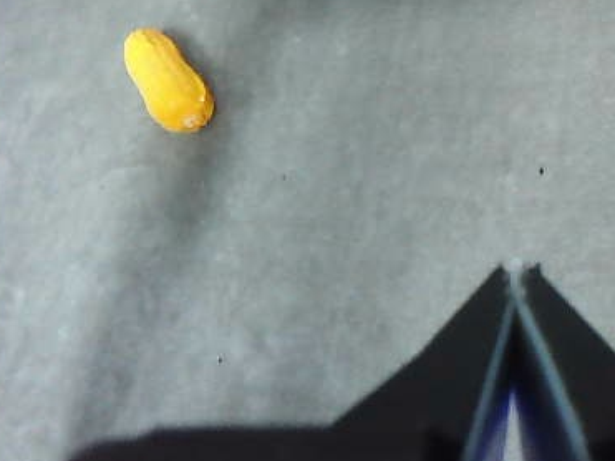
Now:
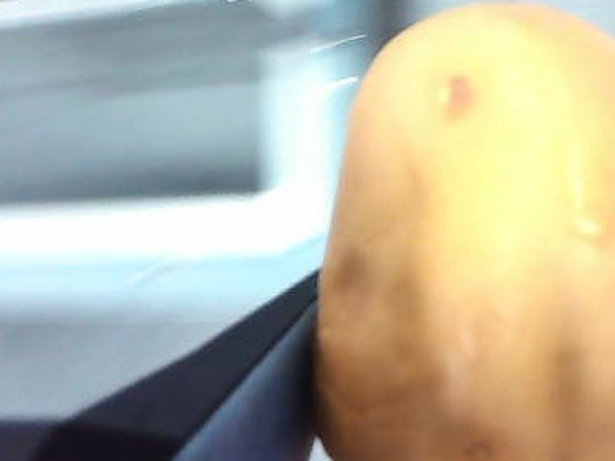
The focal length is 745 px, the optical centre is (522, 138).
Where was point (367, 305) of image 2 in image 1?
moved
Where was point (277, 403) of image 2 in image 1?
on the gripper
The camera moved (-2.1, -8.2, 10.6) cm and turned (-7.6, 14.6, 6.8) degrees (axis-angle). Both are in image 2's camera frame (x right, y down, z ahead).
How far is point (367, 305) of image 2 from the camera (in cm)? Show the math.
Same point in image 1: it moved, so can't triangulate
Estimated depth ≈ 9.2 cm
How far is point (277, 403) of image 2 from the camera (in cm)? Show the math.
Same point in image 1: it moves with the camera, so can't triangulate
Estimated depth ≈ 9.8 cm
